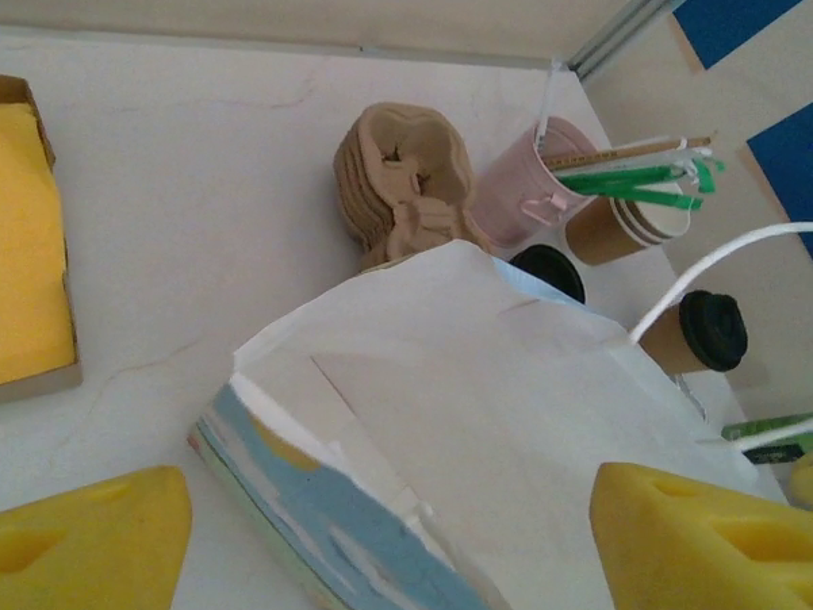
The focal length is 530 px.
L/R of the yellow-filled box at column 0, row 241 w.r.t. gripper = Left
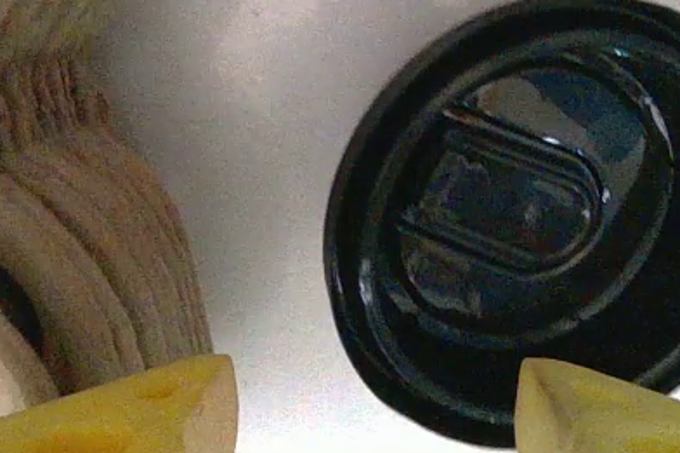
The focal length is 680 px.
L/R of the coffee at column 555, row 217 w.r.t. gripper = Right
